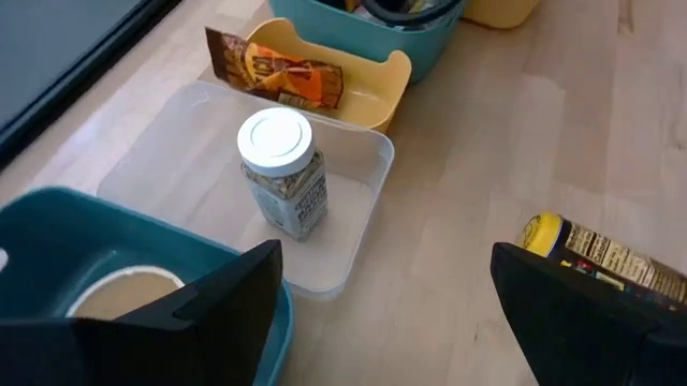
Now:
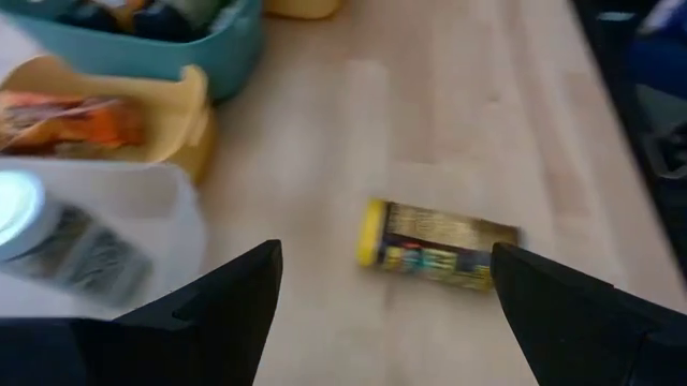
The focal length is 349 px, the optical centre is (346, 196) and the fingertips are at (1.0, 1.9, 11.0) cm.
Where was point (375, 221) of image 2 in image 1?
[549, 232]
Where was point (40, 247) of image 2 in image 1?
[296, 173]
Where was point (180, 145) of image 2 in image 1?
[388, 117]
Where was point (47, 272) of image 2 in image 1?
[288, 195]
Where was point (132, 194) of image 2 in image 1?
[341, 152]
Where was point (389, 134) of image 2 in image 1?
[558, 154]
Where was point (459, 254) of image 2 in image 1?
[629, 286]
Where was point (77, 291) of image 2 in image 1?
[293, 216]
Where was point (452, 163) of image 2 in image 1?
[619, 197]
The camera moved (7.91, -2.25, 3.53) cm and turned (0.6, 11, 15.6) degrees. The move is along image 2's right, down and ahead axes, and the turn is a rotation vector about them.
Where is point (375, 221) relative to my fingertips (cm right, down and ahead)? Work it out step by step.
In image 1: (549, 232)
Lens distortion: small
Corrected for the turn = (549, 232) rotated by (-0.6, -11, -15.6) degrees = (471, 190)
Disparity in x = 471 - 375 = 96 px
Pixels from centre = 471 - 346 = 125 px
Depth = (focal length * move right - pixels from centre * move ahead) / disparity = (349 * 7.91 - 125 * 3.53) / 96 = (2760.59 - 441.25) / 96 = 2319.34 / 96 = 24.2 cm
Right of the camera = (x - centre x) * depth / focal length = (375 - 346) * 24.2 / 349 = 2.0 cm
Down from the camera = (y - centre y) * depth / focal length = (221 - 196) * 24.2 / 349 = 1.7 cm
Offset = (right, down, depth) - fingertips = (2.0, 1.7, 24.2) - (1.0, 1.9, 11.0) = (1.0, -0.2, 13.2) cm
Between the fingers? no
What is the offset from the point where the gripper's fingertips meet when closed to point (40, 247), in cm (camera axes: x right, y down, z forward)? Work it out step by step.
In image 1: (296, 173)
Lens distortion: small
Corrected for the turn = (296, 173) rotated by (-0.6, -11, -15.6) degrees = (222, 200)
Disparity in x = 222 - 40 = 182 px
Pixels from centre = 222 - 346 = -124 px
Depth = (focal length * move right - pixels from centre * move ahead) / disparity = (349 * 7.91 - (-124) * 3.53) / 182 = (2760.59 - (-437.72)) / 182 = 3198.31 / 182 = 17.6 cm
Right of the camera ≈ -15.7 cm
Down from the camera ≈ 2.6 cm
Offset = (right, down, depth) - fingertips = (-15.7, 2.6, 17.6) - (1.0, 1.9, 11.0) = (-16.7, 0.7, 6.6) cm
Between the fingers? no
